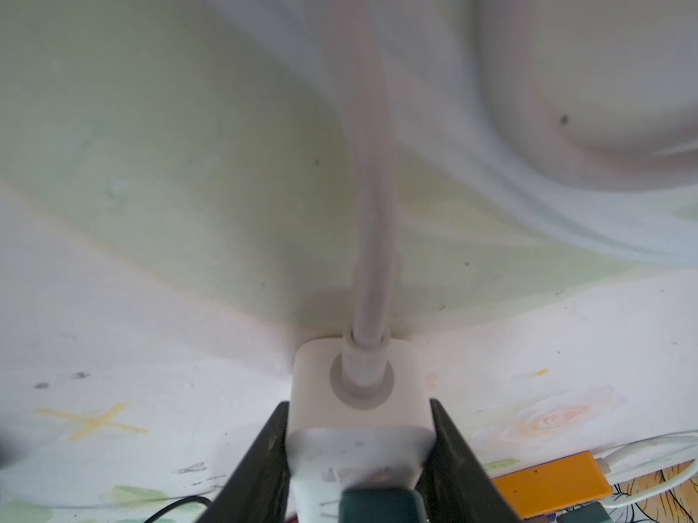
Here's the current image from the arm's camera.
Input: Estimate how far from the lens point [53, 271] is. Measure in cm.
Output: Its depth is about 6.3 cm.
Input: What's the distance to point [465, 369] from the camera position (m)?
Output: 0.122 m.
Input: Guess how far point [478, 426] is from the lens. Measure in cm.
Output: That's 17.5 cm.
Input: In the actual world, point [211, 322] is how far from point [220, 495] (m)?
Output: About 0.036 m.
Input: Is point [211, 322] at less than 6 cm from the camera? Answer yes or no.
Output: no
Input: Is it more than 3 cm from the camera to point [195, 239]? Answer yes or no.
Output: yes
